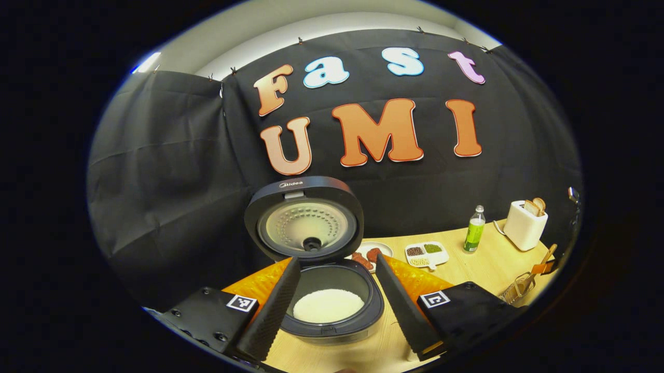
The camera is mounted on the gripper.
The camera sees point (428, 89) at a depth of 0.482 metres.
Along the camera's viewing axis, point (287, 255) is 0.364 metres out.
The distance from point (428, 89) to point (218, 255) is 1.322 metres.
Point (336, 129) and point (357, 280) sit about 0.638 metres from each other.
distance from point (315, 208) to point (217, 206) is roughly 0.710 metres
